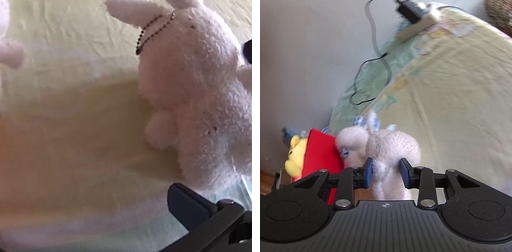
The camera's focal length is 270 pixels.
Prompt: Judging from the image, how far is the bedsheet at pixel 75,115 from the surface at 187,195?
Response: 111 millimetres

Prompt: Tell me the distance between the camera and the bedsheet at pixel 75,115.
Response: 197 millimetres

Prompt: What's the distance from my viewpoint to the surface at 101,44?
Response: 224 millimetres

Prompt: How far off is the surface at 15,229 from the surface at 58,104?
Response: 98 millimetres

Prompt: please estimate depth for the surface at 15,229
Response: 159 millimetres

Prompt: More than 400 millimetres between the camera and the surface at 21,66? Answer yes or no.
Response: no

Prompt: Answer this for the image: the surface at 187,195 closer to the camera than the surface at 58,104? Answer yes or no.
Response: yes

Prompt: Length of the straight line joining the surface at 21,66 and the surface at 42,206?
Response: 109 millimetres

